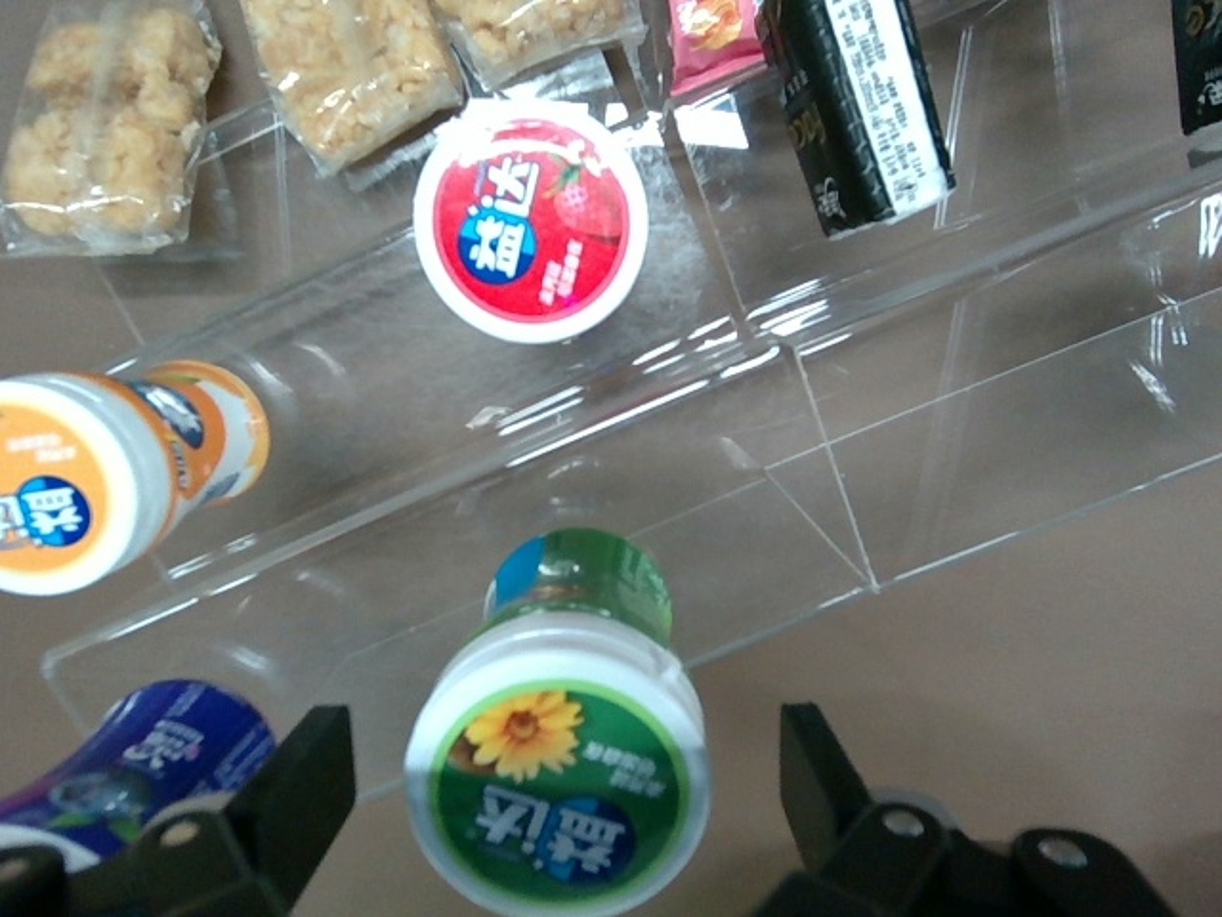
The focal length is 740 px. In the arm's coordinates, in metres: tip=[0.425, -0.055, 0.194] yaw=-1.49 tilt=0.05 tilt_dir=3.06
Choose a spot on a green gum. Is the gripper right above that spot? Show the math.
Green gum: pixel (560, 793)
Where the gripper would land: (573, 712)
Gap right in the picture: about 0.000 m
Gap up in the picture: about 0.001 m
Picture right, in the arm's axes = (cos(yaw), sin(yaw)) = (cos(-1.49), sin(-1.49)) = (0.081, -0.997)
Picture up, in the arm's axes = (-sin(yaw), cos(yaw)) = (0.997, 0.081)
Move = gap right * picture right + gap up * picture up = 0.000 * (0.081, -0.997) + 0.001 * (0.997, 0.081) = (0.001, 0.000) m
Goal = tip + move = (0.425, -0.055) + (0.001, 0.000) = (0.426, -0.055) m
Distance to move = sqrt(0.001^2 + 0.000^2) = 0.001 m
Lined up (within 0.02 m)? 0.001 < 0.02, so yes
